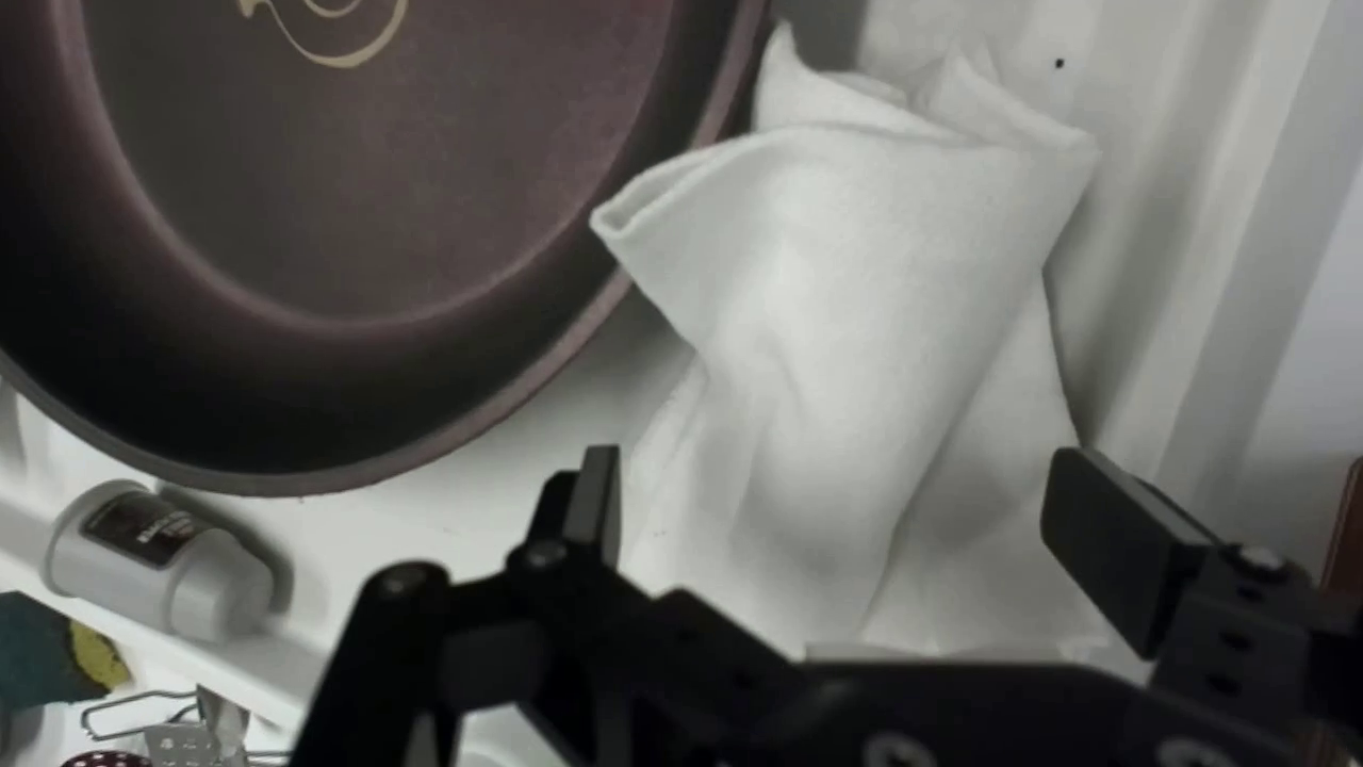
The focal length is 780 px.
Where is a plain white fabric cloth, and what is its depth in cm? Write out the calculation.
Location: (831, 243)
Endpoints: (603, 206), (971, 399)
Size in pixels = √((971 − 603)² + (399 − 206)²) = 416 px
Real size ≈ 8.2 cm
Distance = focal length × real size ÷ size in pixels = 780 × 8.2 ÷ 416 = 15.4 cm
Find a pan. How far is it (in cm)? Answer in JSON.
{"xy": [310, 275], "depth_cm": 26.6}
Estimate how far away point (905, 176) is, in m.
0.130
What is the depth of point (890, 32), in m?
0.193
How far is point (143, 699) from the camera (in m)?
0.345
